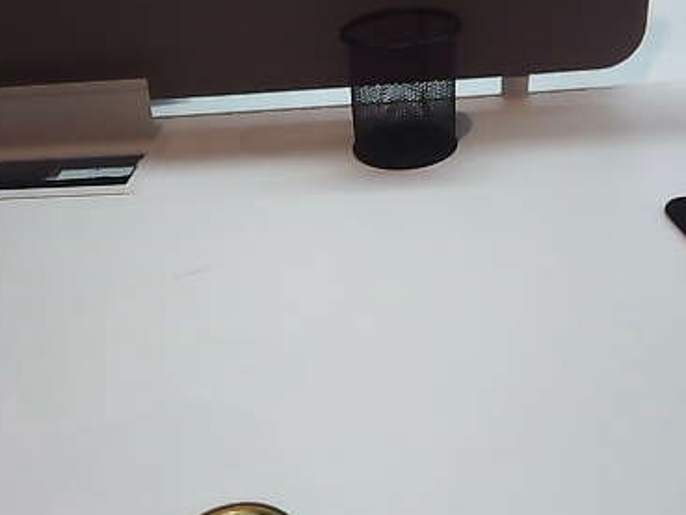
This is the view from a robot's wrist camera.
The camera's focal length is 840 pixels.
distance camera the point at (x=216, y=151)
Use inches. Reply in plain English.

Relative to the camera, the point at (x=216, y=151) sits at a depth of 28.0 in.

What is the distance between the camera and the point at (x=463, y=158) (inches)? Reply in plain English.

From the lens, the point at (x=463, y=158) is about 25.9 in away.

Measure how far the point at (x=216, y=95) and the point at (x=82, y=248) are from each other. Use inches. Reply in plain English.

From the point at (x=216, y=95) to the point at (x=82, y=248) it is 9.1 in.

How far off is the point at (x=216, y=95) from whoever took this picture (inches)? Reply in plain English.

The depth of the point at (x=216, y=95) is 29.9 in.

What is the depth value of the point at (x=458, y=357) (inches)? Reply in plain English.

The camera sees the point at (x=458, y=357) at a depth of 17.8 in.

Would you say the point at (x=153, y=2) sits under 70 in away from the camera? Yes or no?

yes

